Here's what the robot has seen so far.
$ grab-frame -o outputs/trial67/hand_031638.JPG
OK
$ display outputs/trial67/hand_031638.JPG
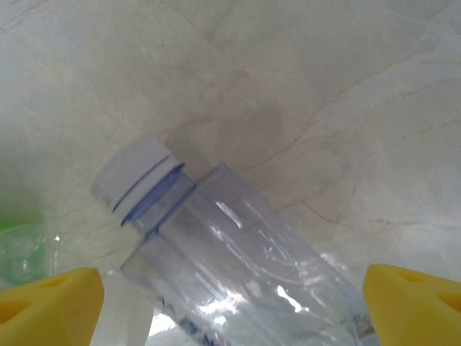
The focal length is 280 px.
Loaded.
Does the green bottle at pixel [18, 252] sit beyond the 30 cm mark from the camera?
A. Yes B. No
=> B
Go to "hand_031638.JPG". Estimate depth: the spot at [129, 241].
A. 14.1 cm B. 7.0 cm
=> A
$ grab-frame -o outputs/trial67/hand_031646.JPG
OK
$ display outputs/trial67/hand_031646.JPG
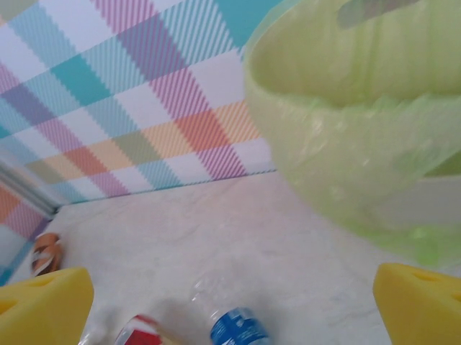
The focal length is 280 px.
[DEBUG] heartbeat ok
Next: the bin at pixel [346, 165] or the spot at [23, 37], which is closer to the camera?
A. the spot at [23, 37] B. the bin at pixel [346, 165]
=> B
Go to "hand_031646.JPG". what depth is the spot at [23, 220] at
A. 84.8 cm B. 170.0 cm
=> A
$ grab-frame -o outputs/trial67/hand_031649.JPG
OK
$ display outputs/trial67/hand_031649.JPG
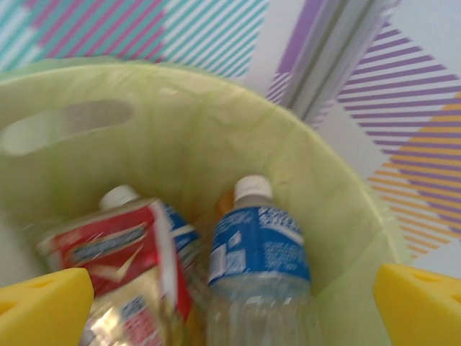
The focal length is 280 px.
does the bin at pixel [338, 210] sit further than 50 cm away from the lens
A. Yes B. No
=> B
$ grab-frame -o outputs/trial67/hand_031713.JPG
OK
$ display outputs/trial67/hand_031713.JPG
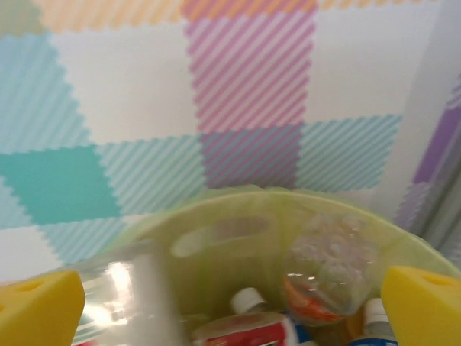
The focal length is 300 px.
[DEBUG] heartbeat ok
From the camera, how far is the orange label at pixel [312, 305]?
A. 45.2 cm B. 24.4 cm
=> B
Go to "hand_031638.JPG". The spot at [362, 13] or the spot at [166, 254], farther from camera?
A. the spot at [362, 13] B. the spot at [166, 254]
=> B
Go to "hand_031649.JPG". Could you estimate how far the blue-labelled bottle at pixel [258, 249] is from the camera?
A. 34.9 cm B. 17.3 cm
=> B
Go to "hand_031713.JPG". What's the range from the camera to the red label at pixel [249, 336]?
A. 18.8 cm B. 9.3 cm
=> A
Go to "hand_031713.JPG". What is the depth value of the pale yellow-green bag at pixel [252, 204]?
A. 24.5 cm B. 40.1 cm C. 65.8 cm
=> A
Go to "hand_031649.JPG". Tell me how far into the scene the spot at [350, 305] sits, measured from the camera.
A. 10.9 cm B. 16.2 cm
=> B
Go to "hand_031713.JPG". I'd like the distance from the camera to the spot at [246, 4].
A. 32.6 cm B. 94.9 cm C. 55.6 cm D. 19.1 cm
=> D
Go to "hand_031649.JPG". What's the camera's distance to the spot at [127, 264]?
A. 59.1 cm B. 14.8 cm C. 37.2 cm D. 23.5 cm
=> B
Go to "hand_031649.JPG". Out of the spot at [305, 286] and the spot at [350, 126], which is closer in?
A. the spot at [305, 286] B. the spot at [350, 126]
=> A
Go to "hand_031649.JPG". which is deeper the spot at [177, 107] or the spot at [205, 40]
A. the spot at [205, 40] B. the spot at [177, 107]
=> A
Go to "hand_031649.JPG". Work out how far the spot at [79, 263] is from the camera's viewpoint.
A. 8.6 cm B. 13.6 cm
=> B
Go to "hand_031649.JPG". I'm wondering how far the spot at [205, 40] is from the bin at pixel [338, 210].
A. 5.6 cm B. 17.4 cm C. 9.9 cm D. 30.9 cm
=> B
